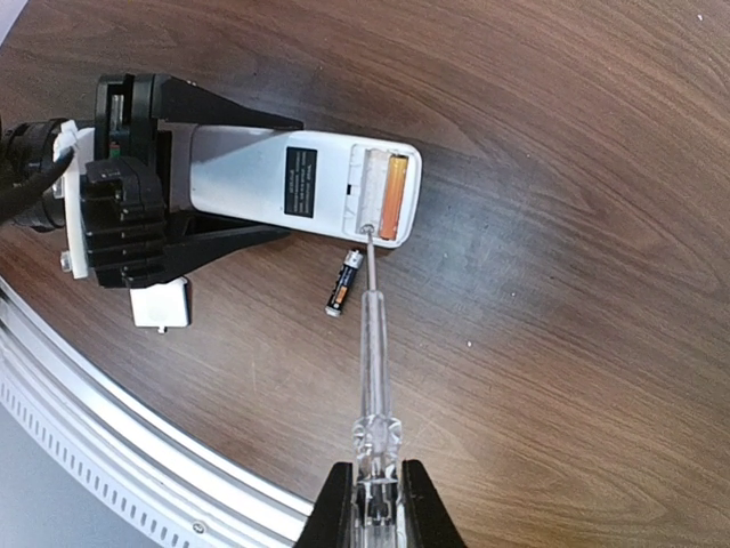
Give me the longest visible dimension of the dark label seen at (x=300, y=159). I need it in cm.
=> Looks like 3.5 cm.
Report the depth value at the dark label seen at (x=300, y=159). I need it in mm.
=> It's 189 mm away.
